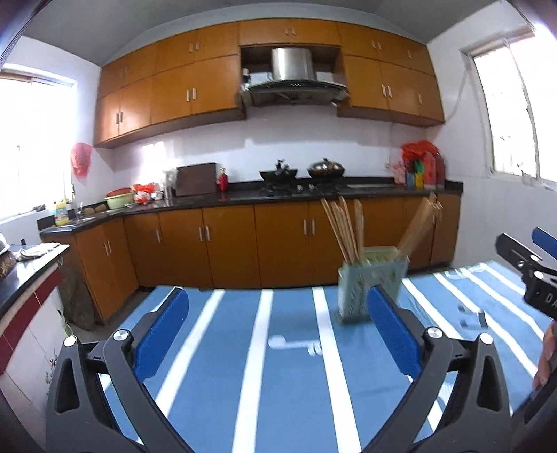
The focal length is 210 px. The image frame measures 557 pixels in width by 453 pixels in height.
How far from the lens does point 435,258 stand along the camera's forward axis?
5.408 ft

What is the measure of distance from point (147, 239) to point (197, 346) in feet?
4.931

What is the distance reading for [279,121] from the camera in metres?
1.896

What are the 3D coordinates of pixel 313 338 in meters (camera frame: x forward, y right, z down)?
(0.372, 0.068, 0.218)

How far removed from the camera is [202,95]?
1469 mm

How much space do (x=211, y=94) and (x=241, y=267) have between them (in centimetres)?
143.0

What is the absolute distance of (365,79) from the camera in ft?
4.788

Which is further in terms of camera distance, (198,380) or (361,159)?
(361,159)

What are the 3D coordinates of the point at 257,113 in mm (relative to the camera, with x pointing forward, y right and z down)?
(1872, -198, -1092)

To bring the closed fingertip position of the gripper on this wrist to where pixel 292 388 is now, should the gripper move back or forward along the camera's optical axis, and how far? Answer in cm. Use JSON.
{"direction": "forward", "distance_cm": 13.0}

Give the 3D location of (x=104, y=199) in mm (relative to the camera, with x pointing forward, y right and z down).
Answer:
(1719, -1835, -279)

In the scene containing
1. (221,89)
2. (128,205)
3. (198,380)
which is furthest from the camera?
(128,205)

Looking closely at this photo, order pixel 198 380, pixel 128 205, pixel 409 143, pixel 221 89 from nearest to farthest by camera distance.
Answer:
pixel 198 380 < pixel 221 89 < pixel 128 205 < pixel 409 143

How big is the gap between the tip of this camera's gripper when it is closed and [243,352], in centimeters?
29.6

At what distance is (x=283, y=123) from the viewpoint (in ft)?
6.244

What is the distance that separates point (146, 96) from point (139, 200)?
3.360 feet

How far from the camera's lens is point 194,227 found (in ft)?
4.985

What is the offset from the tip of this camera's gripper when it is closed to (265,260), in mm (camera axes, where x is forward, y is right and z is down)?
(1468, -93, 221)

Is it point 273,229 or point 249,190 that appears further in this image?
point 249,190

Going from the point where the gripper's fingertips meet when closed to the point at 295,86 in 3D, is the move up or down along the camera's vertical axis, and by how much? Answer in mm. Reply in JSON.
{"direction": "up", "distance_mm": 1127}

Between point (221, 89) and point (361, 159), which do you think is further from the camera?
point (361, 159)

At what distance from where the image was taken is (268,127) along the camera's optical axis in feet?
6.261

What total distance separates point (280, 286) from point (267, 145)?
50.47 inches

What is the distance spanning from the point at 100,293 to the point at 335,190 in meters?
1.959

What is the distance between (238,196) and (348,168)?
112.4cm

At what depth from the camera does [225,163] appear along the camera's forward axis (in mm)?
1977

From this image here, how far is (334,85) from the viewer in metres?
1.409
